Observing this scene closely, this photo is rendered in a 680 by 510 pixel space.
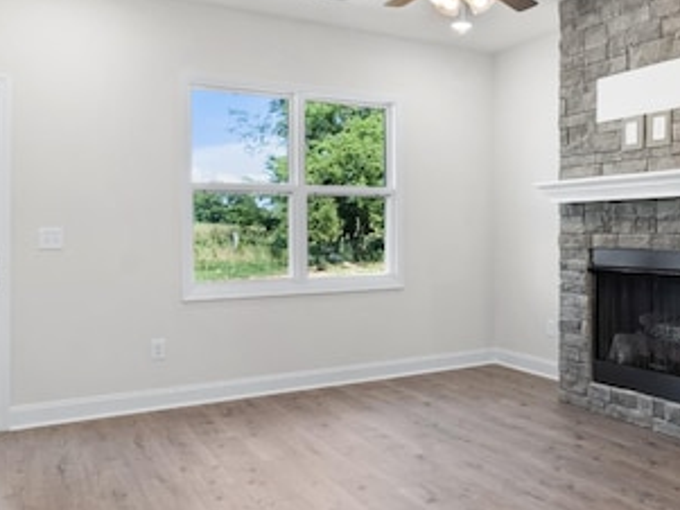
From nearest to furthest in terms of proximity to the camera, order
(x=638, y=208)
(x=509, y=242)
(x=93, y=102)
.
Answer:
1. (x=638, y=208)
2. (x=93, y=102)
3. (x=509, y=242)

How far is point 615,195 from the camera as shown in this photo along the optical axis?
3.92 metres

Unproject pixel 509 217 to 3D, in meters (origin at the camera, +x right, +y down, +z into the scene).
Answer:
(1.45, -0.32, 5.87)

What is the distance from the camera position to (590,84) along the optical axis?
14.3ft

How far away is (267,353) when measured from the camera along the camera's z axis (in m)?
5.30

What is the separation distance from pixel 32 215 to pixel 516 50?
3.79 metres

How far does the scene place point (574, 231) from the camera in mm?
4553

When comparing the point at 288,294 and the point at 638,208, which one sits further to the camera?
the point at 288,294

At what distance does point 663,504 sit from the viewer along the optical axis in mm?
2889

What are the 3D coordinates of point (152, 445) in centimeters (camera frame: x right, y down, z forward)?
(-100, 105, 418)

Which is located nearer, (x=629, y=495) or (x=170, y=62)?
(x=629, y=495)

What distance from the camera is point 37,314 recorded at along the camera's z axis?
15.4 feet

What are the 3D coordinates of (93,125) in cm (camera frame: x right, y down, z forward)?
(-152, -83, 480)

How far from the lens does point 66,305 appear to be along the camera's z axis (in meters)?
4.76

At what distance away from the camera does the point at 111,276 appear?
487 centimetres

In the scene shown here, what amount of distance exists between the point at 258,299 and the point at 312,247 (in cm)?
58

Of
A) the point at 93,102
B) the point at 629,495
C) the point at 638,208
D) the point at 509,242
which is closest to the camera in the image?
the point at 629,495

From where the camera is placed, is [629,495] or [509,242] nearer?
[629,495]

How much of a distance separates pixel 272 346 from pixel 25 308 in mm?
1571

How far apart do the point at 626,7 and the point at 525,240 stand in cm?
215

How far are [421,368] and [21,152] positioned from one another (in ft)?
10.5

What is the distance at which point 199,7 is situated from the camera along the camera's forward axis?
507 centimetres

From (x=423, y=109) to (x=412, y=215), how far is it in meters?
0.88
